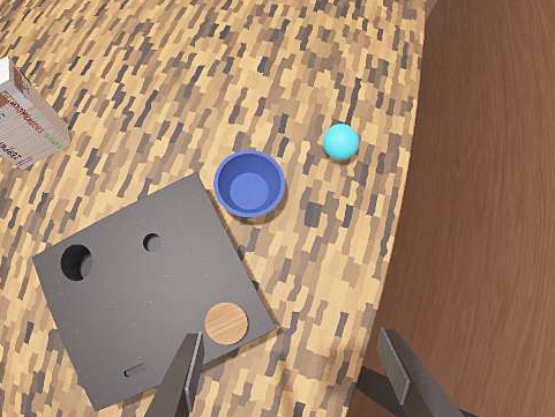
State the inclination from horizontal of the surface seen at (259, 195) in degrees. 1 degree.
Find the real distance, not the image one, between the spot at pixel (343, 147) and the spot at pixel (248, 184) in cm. 10.7cm.
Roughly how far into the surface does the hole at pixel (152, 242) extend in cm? 1.3cm.
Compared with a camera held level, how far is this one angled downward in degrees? 74 degrees.
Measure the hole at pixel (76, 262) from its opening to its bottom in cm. 4.5cm.
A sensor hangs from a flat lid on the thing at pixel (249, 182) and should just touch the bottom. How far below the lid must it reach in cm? 2.7cm.
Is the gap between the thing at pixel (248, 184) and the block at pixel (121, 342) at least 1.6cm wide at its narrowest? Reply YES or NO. NO.
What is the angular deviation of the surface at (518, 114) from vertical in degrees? 0 degrees.
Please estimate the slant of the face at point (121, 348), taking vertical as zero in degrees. 90 degrees.
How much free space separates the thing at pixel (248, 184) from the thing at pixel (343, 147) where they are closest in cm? 5.8cm.
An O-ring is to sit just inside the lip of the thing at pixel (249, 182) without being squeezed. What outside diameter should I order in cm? 6.3cm.
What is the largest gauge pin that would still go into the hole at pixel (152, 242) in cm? 1.7cm.
